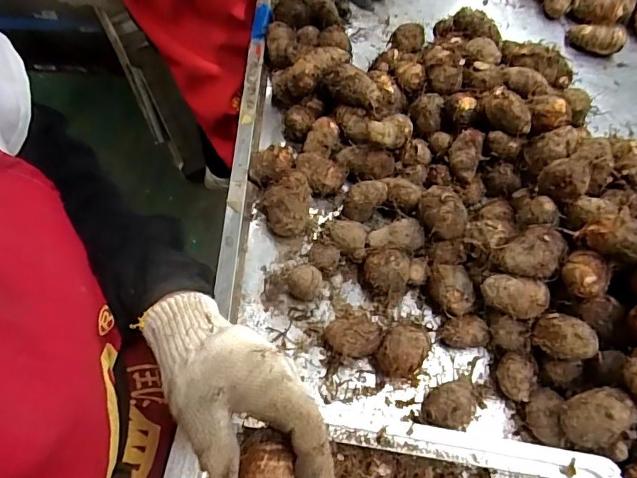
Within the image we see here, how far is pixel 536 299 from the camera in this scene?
1.426 ft

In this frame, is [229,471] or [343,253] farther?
[343,253]

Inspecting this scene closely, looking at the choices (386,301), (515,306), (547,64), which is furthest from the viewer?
(547,64)

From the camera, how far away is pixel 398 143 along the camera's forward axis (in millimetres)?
527

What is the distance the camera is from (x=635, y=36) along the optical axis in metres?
0.690

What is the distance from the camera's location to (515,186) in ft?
1.766

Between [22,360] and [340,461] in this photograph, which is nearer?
[22,360]

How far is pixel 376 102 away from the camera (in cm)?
53.7

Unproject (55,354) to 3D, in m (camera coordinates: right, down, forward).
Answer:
(-0.126, 0.055, 0.217)

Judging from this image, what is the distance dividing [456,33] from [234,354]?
1.827ft

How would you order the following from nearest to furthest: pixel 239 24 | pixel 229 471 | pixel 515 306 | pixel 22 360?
pixel 22 360, pixel 229 471, pixel 515 306, pixel 239 24

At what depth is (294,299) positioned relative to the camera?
497 millimetres

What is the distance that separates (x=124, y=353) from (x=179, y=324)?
89 millimetres

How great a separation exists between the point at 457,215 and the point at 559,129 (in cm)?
15.8

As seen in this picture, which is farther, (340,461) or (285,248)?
(285,248)

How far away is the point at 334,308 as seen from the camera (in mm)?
501

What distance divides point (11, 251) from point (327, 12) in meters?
0.607

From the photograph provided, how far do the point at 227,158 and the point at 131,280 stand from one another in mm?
547

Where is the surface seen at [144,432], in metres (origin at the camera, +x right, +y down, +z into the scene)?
(-0.131, 0.146, 0.341)

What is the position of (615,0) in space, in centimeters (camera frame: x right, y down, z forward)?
(45.2, -36.3, 67.7)

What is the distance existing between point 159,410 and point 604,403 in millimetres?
371

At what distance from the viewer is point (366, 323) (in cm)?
45.3

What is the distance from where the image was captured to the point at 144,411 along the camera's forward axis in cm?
34.8
